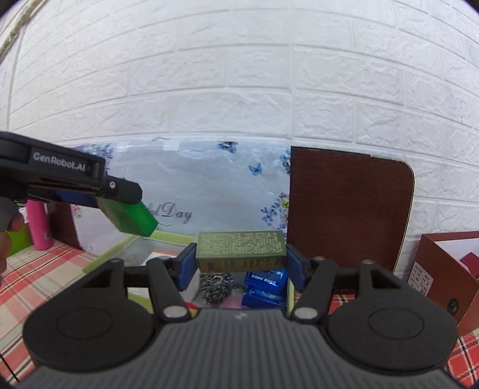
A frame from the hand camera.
length of the green box at <232, 251>	52 mm.
true distance the green box at <232, 251> to the blue box at <273, 281>	174 mm.
